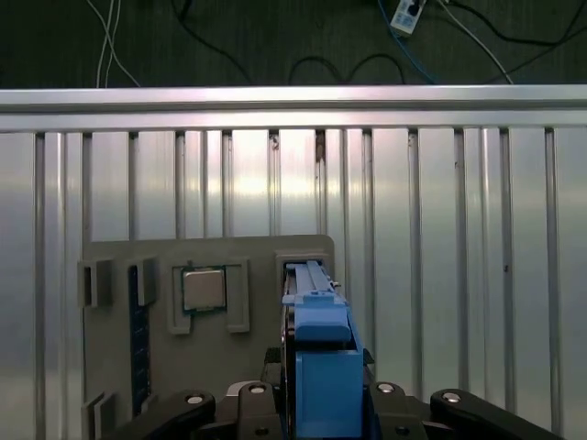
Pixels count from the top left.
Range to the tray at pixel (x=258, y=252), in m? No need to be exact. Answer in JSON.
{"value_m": 0.30}

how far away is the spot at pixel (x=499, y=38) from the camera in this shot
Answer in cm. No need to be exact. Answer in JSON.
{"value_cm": 118}

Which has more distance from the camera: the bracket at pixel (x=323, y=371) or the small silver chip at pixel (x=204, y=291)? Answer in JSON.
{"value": "small silver chip"}

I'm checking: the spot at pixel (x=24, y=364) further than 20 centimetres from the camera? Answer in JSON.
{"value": true}

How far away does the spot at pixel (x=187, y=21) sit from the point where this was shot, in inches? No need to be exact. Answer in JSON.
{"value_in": 46}

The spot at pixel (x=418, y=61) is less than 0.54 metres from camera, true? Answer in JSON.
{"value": false}

